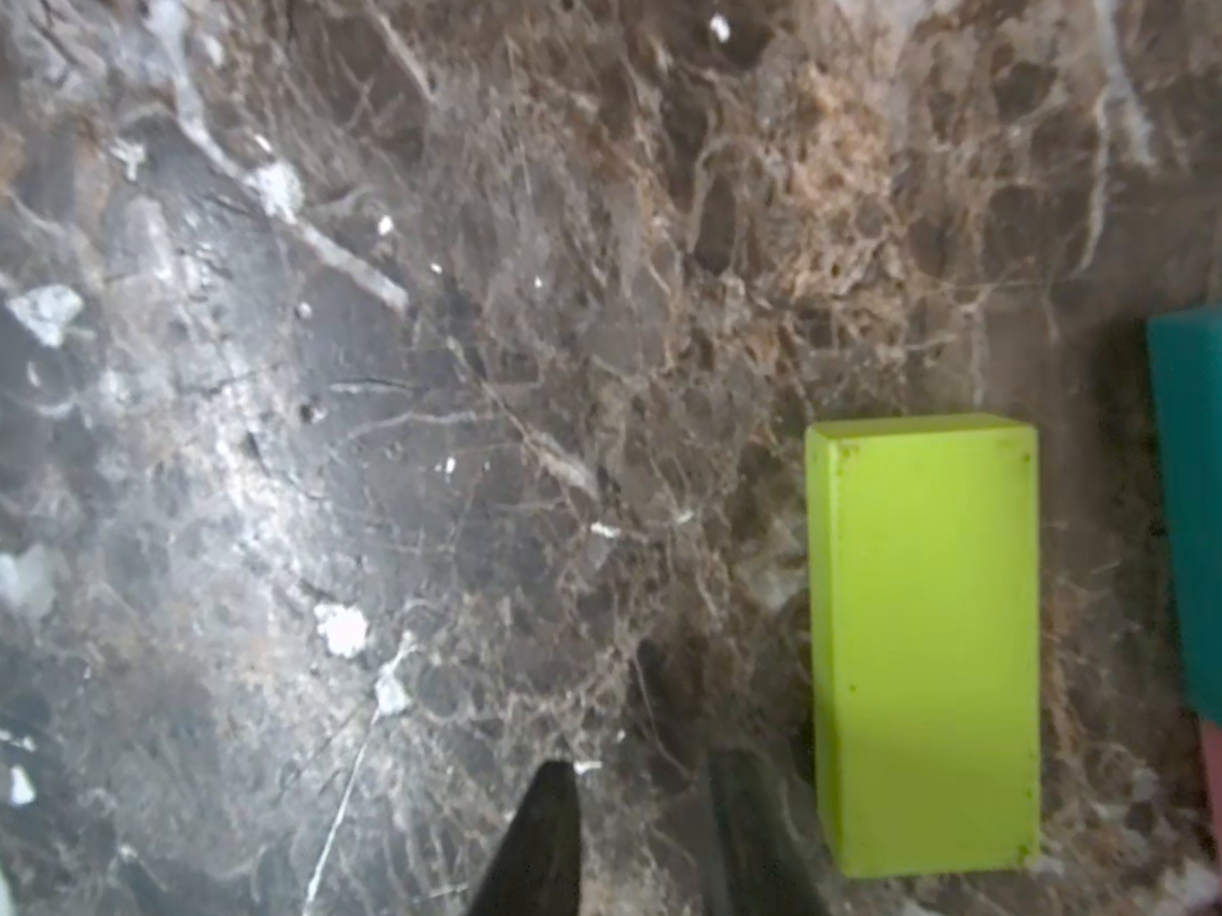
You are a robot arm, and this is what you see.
Question: How wide is the lime-green block seen at (916, 486), for grasping purposes? In centimetres, please. Tell me briefly.
Answer: Maybe 3 cm.

Question: How long is the lime-green block seen at (916, 486) from one end to the other? In centimetres, please. Tell me briefly.
Answer: Around 6 cm long.

